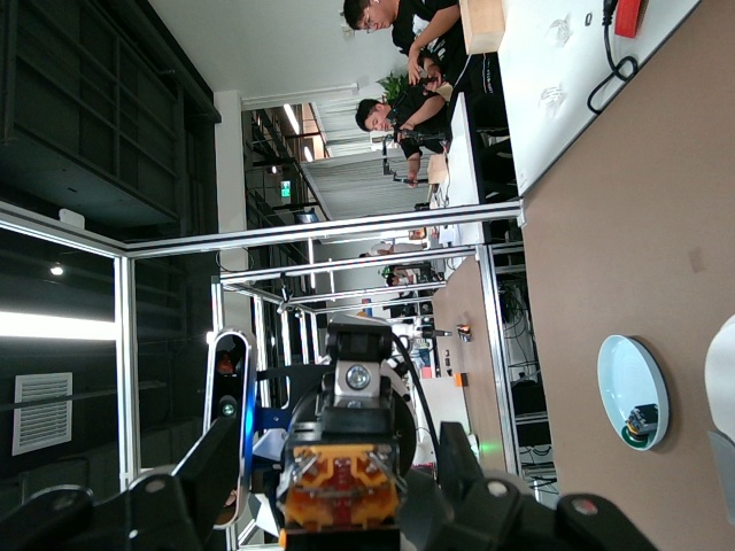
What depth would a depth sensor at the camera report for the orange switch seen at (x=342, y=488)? 0.131 m
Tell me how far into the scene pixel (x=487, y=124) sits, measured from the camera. 2.235 m
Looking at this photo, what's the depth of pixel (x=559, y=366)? 1.093 m
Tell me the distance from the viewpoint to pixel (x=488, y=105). 2.142 m
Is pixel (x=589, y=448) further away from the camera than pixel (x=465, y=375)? no
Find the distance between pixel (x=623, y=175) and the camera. 0.717 m
